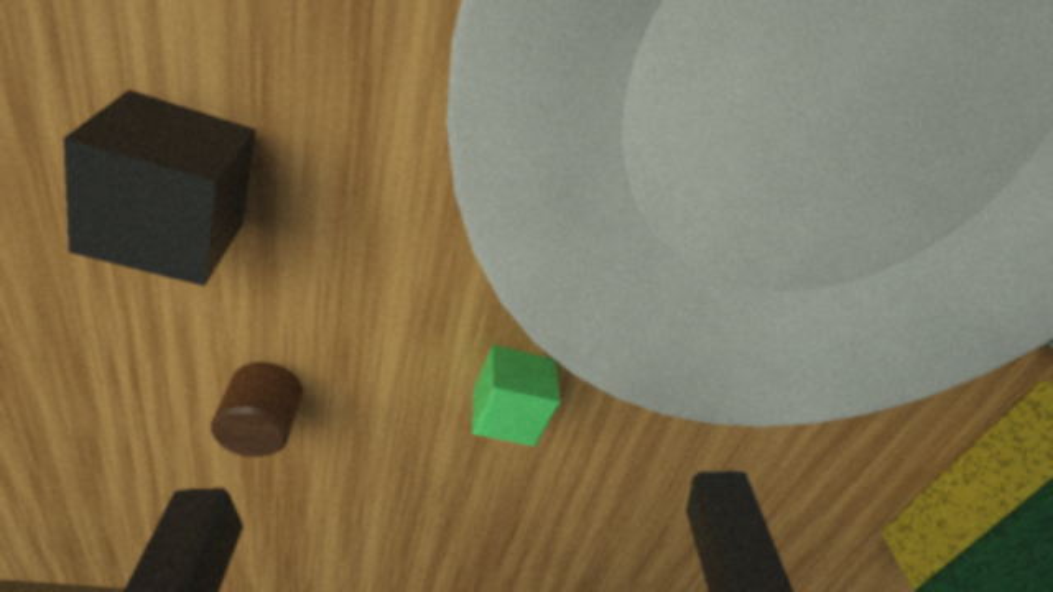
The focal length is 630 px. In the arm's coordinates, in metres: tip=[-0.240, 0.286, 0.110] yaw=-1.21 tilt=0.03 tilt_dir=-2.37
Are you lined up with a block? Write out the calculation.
Block: at (157, 186)
Going straight down, the gripper lands at: (474, 238)
Offset right in the image ≈ -0.071 m
Offset up in the image ≈ 0.036 m
Image right, in the arm's axes = (cos(yaw), sin(yaw)) = (cos(-1.21), sin(-1.21)) = (0.353, -0.936)
Image up, in the arm's axes = (-sin(yaw), cos(yaw)) = (0.936, 0.353)
Move = offset right · image right + offset up · image up = -0.071 · (0.353, -0.936) + 0.036 · (0.936, 0.353) = (0.009, 0.079) m
New position = tip + move = (-0.240, 0.286) + (0.009, 0.079) = (-0.231, 0.365) m
Length of the move = √(0.009² + 0.079²) = 0.080 m
Lined up (within 0.02 m)? 0.080 ≥ 0.02, so no
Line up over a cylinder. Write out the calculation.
Cylinder: at (257, 410)
Going straight down, the gripper lands at: (474, 238)
Offset right in the image ≈ -0.072 m
Offset up in the image ≈ -0.049 m
Image right, in the arm's axes = (cos(yaw), sin(yaw)) = (cos(-1.21), sin(-1.21)) = (0.353, -0.936)
Image up, in the arm's axes = (-sin(yaw), cos(yaw)) = (0.936, 0.353)
Move = offset right · image right + offset up · image up = -0.072 · (0.353, -0.936) + (-0.049) · (0.936, 0.353) = (-0.071, 0.050) m
New position = tip + move = (-0.240, 0.286) + (-0.071, 0.050) = (-0.311, 0.336) m
Length of the move = √((-0.071)² + 0.050²) = 0.087 m
Already lined up (within 0.02 m)? 0.087 ≥ 0.02, so no
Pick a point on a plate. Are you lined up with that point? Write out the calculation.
Plate: at (760, 194)
Going straight down, the gripper lands at: (474, 238)
Offset right in the image ≈ 0.086 m
Offset up in the image ≈ 0.015 m
Image right, in the arm's axes = (cos(yaw), sin(yaw)) = (cos(-1.21), sin(-1.21)) = (0.353, -0.936)
Image up, in the arm's axes = (-sin(yaw), cos(yaw)) = (0.936, 0.353)
Move = offset right · image right + offset up · image up = 0.086 · (0.353, -0.936) + 0.015 · (0.936, 0.353) = (0.044, -0.075) m
New position = tip + move = (-0.240, 0.286) + (0.044, -0.075) = (-0.196, 0.211) m
Length of the move = √(0.044² + (-0.075)²) = 0.087 m
Lined up (within 0.02 m)? 0.087 ≥ 0.02, so no
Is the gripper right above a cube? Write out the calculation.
Cube: at (515, 397)
Going straight down, the gripper lands at: (474, 238)
Offset right in the image ≈ 0.011 m
Offset up in the image ≈ -0.047 m
Image right, in the arm's axes = (cos(yaw), sin(yaw)) = (cos(-1.21), sin(-1.21)) = (0.353, -0.936)
Image up, in the arm's axes = (-sin(yaw), cos(yaw)) = (0.936, 0.353)
Move = offset right · image right + offset up · image up = 0.011 · (0.353, -0.936) + (-0.047) · (0.936, 0.353) = (-0.040, -0.027) m
New position = tip + move = (-0.240, 0.286) + (-0.040, -0.027) = (-0.280, 0.259) m
Length of the move = √((-0.040)² + (-0.027)²) = 0.048 m
Lined up (within 0.02 m)? 0.048 ≥ 0.02, so no
